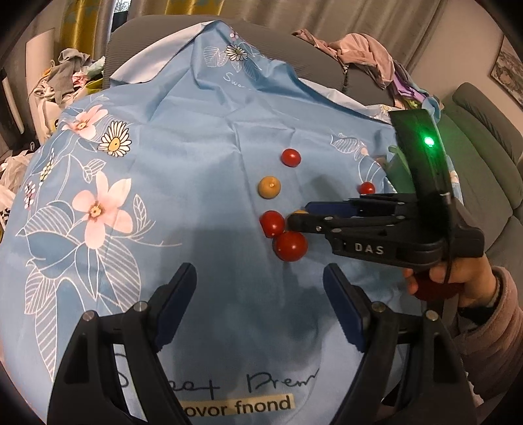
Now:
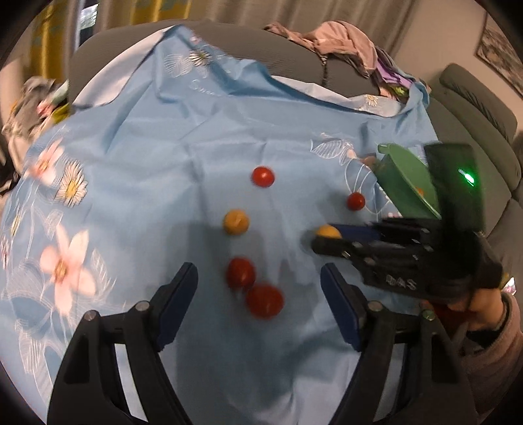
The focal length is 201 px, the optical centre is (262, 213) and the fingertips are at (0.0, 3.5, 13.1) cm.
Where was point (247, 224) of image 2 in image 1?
[279, 189]
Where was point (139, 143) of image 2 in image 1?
[183, 114]
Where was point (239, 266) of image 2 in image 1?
[271, 218]
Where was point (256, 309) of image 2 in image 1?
[283, 250]
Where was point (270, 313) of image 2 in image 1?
[295, 253]
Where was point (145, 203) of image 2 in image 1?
[190, 161]
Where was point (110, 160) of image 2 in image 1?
[155, 125]
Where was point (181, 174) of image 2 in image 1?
[226, 141]
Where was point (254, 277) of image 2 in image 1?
[283, 228]
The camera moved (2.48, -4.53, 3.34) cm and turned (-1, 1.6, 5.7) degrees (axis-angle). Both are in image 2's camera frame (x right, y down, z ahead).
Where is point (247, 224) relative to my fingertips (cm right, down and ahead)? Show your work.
Match in image 1: (279, 189)
Lens distortion: small
With the camera's turn undone = (279, 189) rotated by (1, -1.6, -5.7) degrees = (271, 184)
Disparity in y = 184 - 224 = -40 px
Pixels from centre = 184 - 213 = -29 px
Depth = (focal length * move down - pixels from centre * move ahead) / disparity = (201 * (-4.53) - (-29) * 3.34) / (-40) = (-910.53 - (-96.86)) / (-40) = -813.67 / (-40) = 20.3 cm
Right of the camera = (x - centre x) * depth / focal length = (247 - 262) * 20.3 / 201 = -1.5 cm
Down from the camera = (y - centre y) * depth / focal length = (224 - 213) * 20.3 / 201 = 1.1 cm
Offset = (right, down, depth) - fingertips = (-1.5, 1.1, 20.3) - (0.0, 3.5, 13.1) = (-1.5, -2.4, 7.2) cm
If I closed now, would that point be between the fingertips? no
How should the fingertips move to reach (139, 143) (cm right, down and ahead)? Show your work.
Match in image 1: (183, 114)
Lens distortion: too large to triangulate
Depth ~ 21.4 cm
Right of the camera ~ -16.1 cm
Down from the camera ~ -9.2 cm
Offset = (right, down, depth) - fingertips = (-16.1, -9.2, 21.4) - (0.0, 3.5, 13.1) = (-16.1, -12.7, 8.3) cm
If I closed now, would that point be between the fingertips? no
